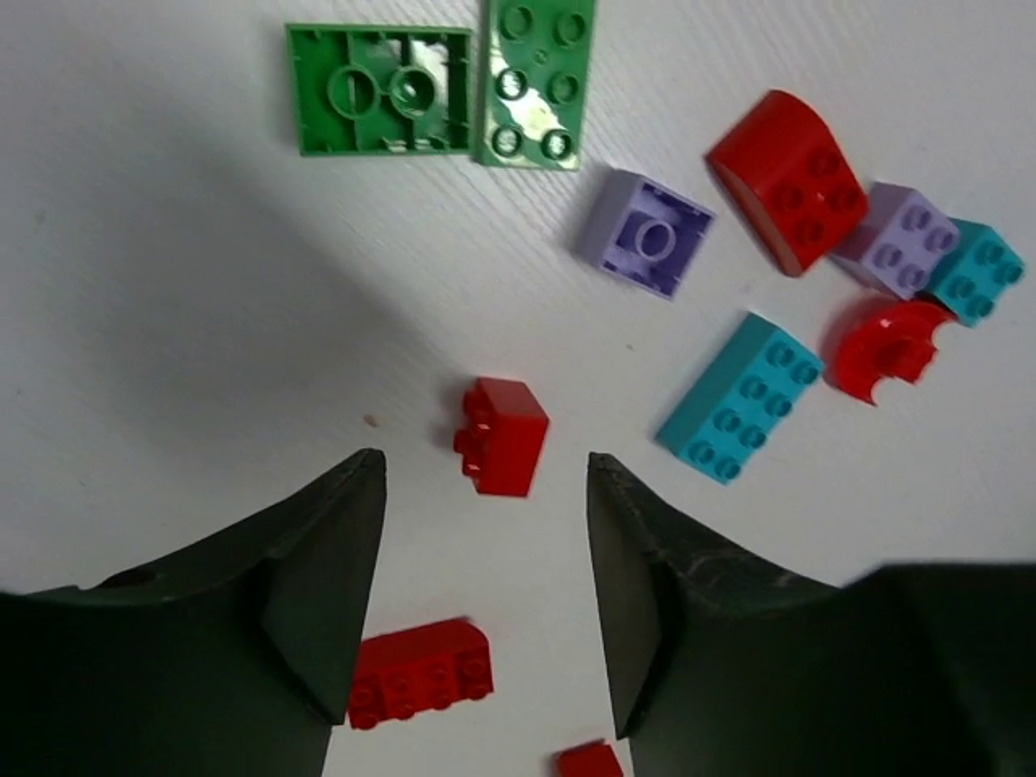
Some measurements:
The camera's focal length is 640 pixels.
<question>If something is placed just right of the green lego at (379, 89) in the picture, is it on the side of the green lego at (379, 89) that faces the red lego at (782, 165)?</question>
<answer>yes</answer>
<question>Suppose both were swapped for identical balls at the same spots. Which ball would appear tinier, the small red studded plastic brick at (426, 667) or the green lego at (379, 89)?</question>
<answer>the small red studded plastic brick</answer>
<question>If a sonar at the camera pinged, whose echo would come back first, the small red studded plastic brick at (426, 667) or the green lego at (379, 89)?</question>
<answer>the green lego</answer>
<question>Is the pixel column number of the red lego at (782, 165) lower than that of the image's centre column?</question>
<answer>no</answer>
